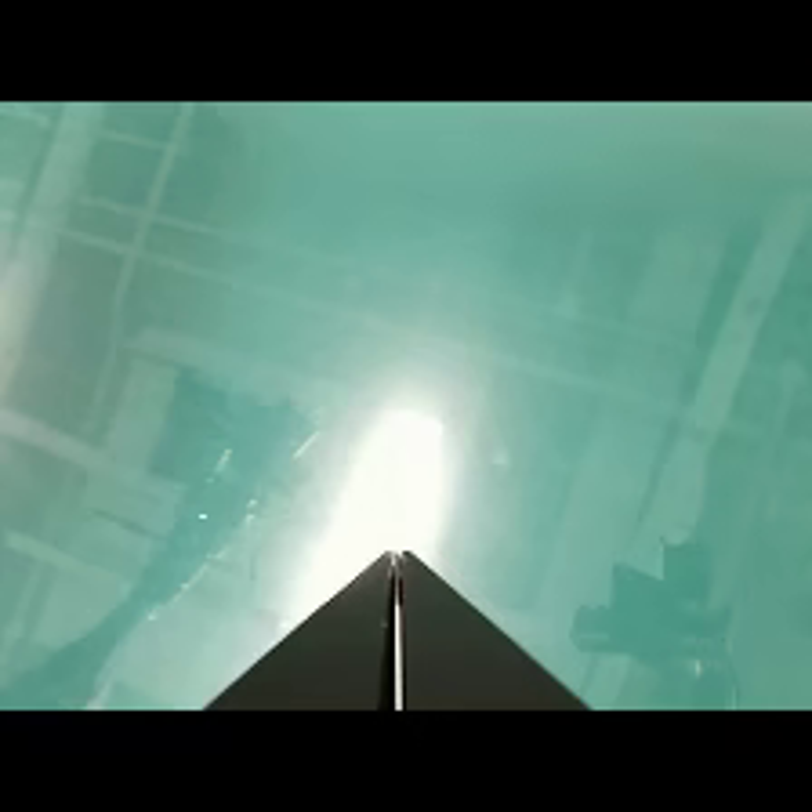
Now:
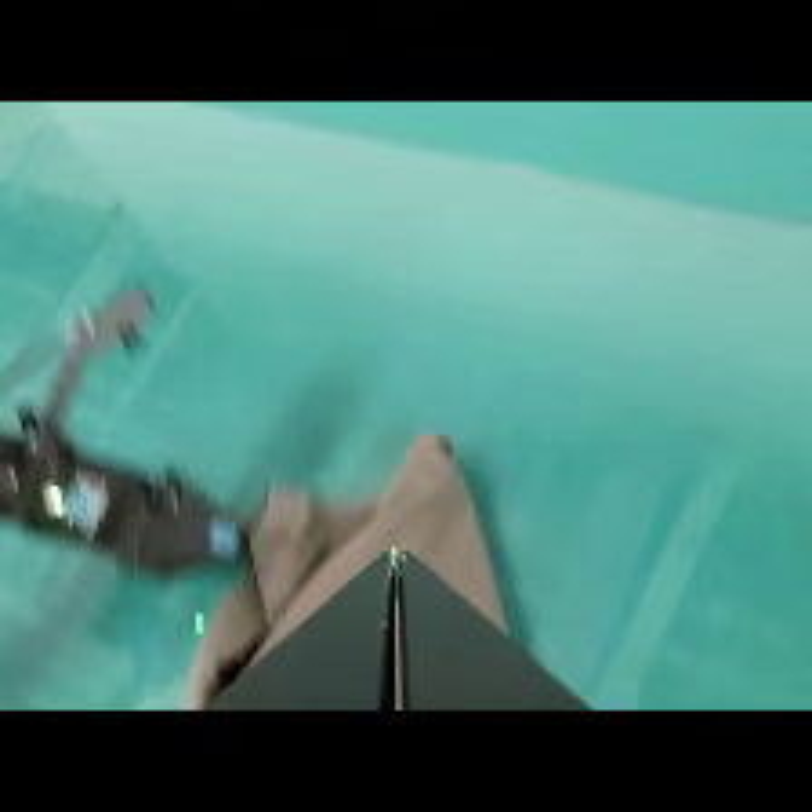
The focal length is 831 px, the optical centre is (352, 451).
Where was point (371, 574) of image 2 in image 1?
on the gripper
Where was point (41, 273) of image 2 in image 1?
out of view
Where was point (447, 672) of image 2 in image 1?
on the gripper
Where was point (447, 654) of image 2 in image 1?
on the gripper
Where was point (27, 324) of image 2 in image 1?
out of view
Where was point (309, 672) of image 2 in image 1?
on the gripper
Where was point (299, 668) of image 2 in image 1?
on the gripper
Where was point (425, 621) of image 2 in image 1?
on the gripper
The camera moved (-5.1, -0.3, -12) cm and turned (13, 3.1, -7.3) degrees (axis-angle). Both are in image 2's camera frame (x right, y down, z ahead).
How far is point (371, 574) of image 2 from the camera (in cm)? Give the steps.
Match in image 1: it moves with the camera, so can't triangulate
Estimated depth: about 15.4 cm
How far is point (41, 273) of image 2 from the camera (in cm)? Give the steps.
Match in image 1: out of view, so can't triangulate
Estimated depth: about 75.3 cm
